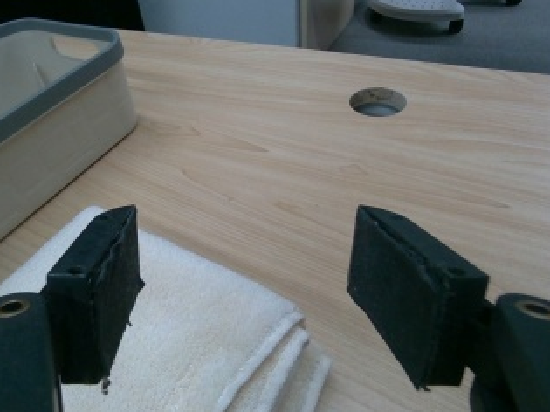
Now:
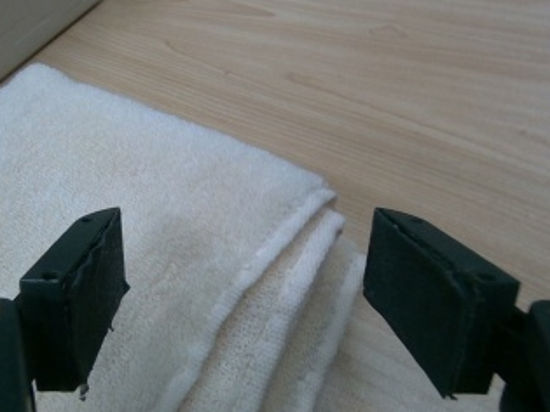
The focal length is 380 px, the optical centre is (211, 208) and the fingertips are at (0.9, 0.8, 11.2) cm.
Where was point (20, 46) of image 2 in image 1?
[68, 172]
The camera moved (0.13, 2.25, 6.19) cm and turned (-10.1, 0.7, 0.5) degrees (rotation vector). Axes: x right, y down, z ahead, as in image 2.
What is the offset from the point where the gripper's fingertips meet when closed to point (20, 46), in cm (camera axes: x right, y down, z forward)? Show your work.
Match in image 1: (68, 172)
Lens distortion: small
Corrected for the turn = (68, 172) rotated by (10.1, -0.7, -0.5) degrees = (57, 104)
Shift in y = 104 - 46 = 58 px
Pixels from centre = 104 - 208 = -104 px
Depth = (focal length · move down - pixels from centre · move ahead) / shift = (380 · 2.25 - (-104) · 6.19) / 58 = (855 - (-643.76)) / 58 = 1498.76 / 58 = 25.8 cm
Right of the camera ≈ -13.1 cm
Down from the camera ≈ -11.2 cm
Offset = (right, down, depth) - fingertips = (-13.1, -11.2, 25.8) - (0.9, 0.8, 11.2) = (-14.0, -12.0, 14.6) cm
Would the fingertips close on that exact spot? no
